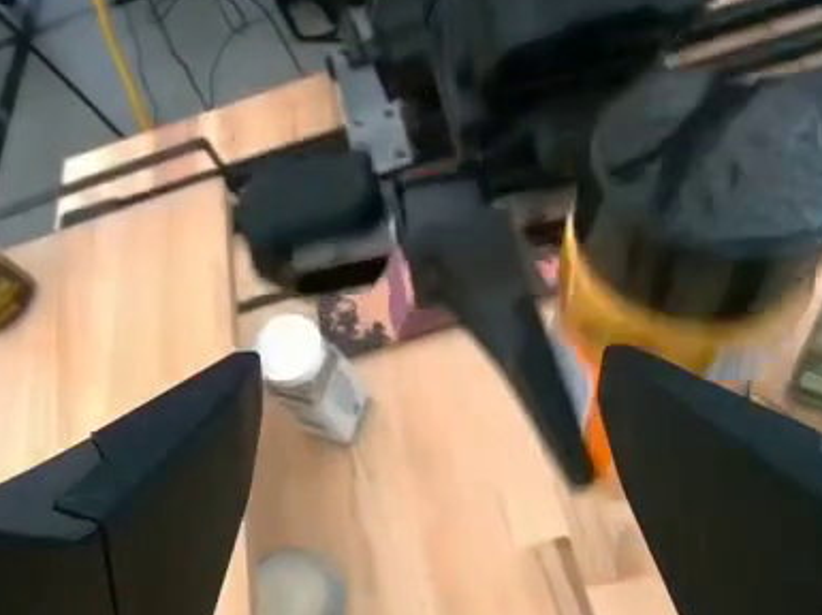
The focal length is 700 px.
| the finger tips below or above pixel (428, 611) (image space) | Above. |
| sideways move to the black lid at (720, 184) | Right 4.8cm. |
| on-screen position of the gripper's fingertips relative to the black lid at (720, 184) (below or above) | Below. |
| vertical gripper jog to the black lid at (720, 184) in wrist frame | Up 2.7cm. |
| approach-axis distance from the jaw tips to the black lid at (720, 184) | 1.7cm. |
